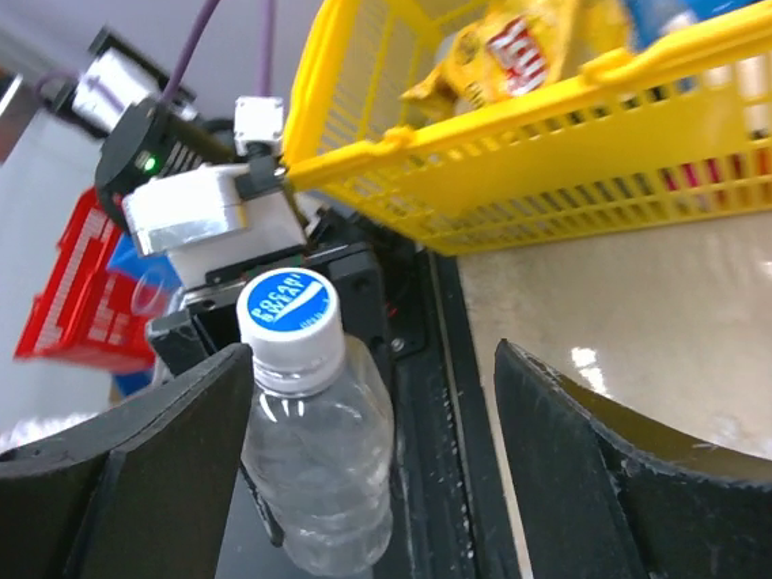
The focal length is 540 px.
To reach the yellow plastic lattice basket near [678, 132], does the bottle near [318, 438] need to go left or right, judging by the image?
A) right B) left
A

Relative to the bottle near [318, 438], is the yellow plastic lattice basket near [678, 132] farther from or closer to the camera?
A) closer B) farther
B

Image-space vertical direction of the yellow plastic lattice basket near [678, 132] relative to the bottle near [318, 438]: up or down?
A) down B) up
B

